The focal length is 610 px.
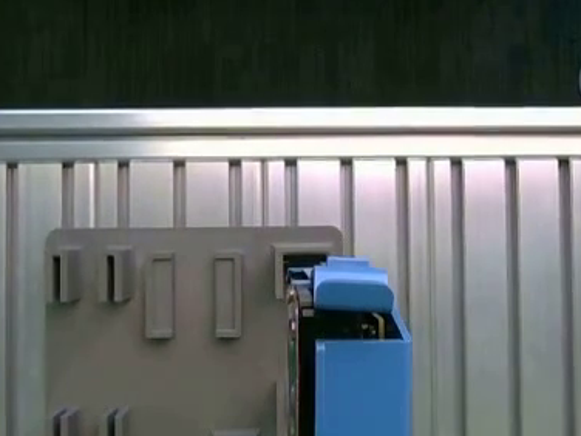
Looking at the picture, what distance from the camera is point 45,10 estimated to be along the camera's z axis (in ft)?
4.213

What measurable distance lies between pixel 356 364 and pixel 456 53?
1.268 m

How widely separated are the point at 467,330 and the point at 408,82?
92.9 cm

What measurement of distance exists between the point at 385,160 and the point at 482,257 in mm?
99

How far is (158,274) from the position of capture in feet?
1.369

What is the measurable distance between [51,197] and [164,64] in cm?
90.5

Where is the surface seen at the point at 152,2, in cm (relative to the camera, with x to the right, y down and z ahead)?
(-28.9, -45.1, 128.5)

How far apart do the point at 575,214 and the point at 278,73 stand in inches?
36.28

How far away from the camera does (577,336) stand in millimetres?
434

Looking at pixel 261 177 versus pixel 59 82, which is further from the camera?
pixel 59 82

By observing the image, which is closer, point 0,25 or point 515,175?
point 515,175

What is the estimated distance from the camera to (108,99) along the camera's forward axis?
50.19 inches

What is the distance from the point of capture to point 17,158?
0.434m

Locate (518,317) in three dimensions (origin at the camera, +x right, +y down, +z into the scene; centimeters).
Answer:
(16.4, 7.2, 43.5)

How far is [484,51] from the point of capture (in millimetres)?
1284

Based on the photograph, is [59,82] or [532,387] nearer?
[532,387]

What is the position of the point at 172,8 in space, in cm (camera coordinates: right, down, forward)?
(-24.6, -43.7, 128.4)

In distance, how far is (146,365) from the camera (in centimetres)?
42.2

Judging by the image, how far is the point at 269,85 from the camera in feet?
4.189

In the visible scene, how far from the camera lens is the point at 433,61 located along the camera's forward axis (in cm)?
128.2

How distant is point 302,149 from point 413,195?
0.282 ft
